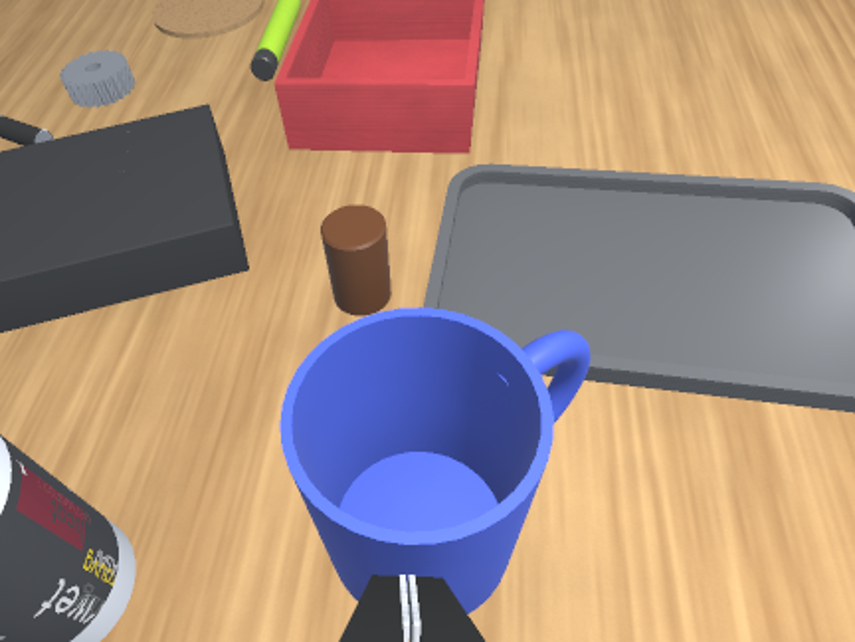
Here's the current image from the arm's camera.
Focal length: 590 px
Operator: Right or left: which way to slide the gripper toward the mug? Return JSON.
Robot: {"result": "right"}
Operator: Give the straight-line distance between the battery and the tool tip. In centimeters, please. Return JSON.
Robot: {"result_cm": 40.0}
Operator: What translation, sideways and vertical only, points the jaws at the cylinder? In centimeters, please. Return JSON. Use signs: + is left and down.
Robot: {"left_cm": 1.6, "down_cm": -7.9}
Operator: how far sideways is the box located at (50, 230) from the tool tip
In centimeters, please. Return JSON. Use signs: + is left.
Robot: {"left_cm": 17.0}
